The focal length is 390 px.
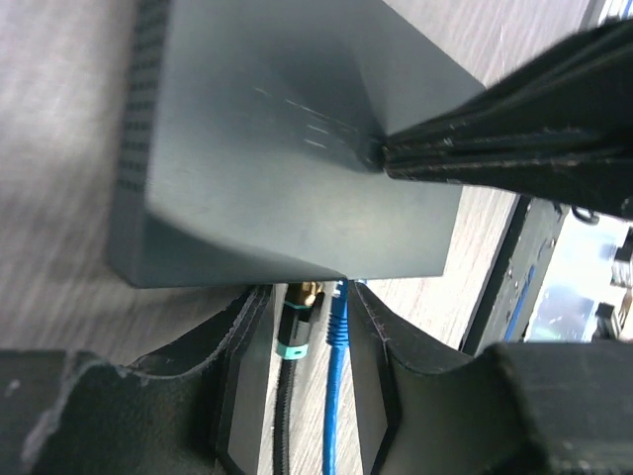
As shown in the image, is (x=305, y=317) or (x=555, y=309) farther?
(x=555, y=309)

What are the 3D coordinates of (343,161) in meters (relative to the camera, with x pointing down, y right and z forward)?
(-0.027, 0.009, 0.135)

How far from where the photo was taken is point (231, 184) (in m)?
0.106

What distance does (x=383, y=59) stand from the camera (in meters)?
0.137

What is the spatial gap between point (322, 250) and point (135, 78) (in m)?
0.077

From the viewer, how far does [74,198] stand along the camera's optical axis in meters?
0.102

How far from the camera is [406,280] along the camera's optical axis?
23.0 cm

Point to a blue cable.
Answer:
[336,332]

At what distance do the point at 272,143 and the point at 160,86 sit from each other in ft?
0.112

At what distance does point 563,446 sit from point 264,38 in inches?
4.21

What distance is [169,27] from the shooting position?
8.7 cm

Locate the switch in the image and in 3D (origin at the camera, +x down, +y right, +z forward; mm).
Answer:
(267,148), at (-26, -14, 112)

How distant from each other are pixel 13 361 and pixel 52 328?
0.086 metres

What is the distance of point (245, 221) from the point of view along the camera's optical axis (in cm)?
11.2

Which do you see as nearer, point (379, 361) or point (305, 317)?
point (379, 361)

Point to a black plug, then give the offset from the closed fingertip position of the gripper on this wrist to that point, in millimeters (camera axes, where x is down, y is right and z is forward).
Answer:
(298, 322), offset (13, -4, -1)

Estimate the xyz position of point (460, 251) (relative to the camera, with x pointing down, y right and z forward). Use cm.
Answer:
(0.9, 10.0, 27.2)

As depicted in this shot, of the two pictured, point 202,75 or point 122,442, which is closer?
point 122,442

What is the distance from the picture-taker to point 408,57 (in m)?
0.147

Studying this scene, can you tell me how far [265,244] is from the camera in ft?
0.389
